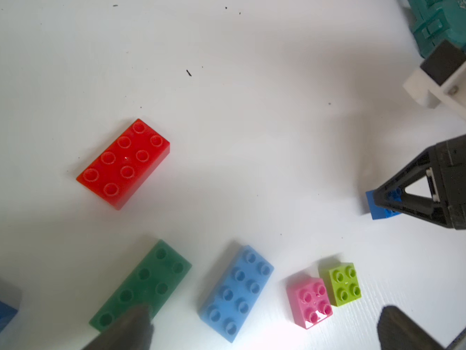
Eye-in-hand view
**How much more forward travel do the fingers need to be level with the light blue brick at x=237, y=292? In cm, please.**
About 7.0 centimeters

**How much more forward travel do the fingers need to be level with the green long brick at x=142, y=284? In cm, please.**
About 5.5 centimeters

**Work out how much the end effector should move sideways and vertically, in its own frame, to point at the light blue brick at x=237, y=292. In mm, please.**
22 millimeters left / 70 millimeters down

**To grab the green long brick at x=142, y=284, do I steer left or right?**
Left

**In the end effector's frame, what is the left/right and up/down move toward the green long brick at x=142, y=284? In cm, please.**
8.6 centimeters left / 4.5 centimeters down

